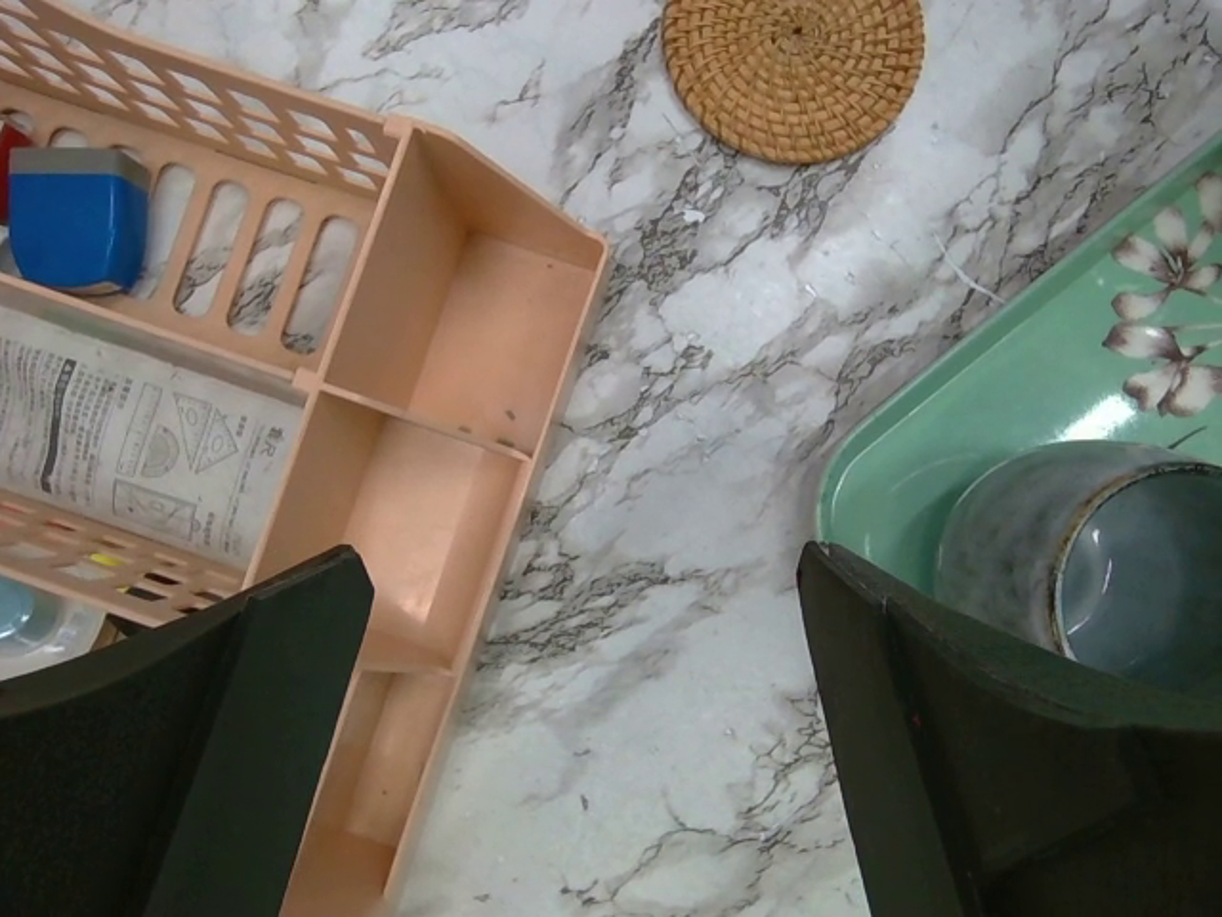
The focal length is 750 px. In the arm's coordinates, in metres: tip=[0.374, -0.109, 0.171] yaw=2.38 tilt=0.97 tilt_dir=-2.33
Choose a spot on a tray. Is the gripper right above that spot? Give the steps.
Tray: at (1075, 362)
Going straight down, the gripper lands at: (602, 549)
Offset right in the image ≈ 0.193 m
Offset up in the image ≈ 0.073 m
Image right, in the arm's axes = (cos(yaw), sin(yaw)) = (cos(2.38), sin(2.38)) = (-0.724, 0.690)
Image up, in the arm's axes = (-sin(yaw), cos(yaw)) = (-0.690, -0.724)
Move = offset right * image right + offset up * image up = 0.193 * (-0.724, 0.690) + 0.073 * (-0.690, -0.724) = (-0.190, 0.080) m
New position = tip + move = (0.374, -0.109) + (-0.190, 0.080) = (0.184, -0.029) m
Length of the move = sqrt((-0.190)^2 + 0.080^2) = 0.206 m
Lined up (within 0.02 m)? 0.206 >= 0.02, so no
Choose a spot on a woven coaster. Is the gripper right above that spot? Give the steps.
Woven coaster: at (795, 81)
Going straight down, the gripper lands at: (602, 549)
Offset right in the image ≈ 0.081 m
Offset up in the image ≈ 0.190 m
Image right, in the arm's axes = (cos(yaw), sin(yaw)) = (cos(2.38), sin(2.38)) = (-0.724, 0.690)
Image up, in the arm's axes = (-sin(yaw), cos(yaw)) = (-0.690, -0.724)
Move = offset right * image right + offset up * image up = 0.081 * (-0.724, 0.690) + 0.190 * (-0.690, -0.724) = (-0.190, -0.082) m
New position = tip + move = (0.374, -0.109) + (-0.190, -0.082) = (0.184, -0.191) m
Length of the move = sqrt((-0.190)^2 + (-0.082)^2) = 0.207 m
Lined up (within 0.02 m)? 0.207 >= 0.02, so no
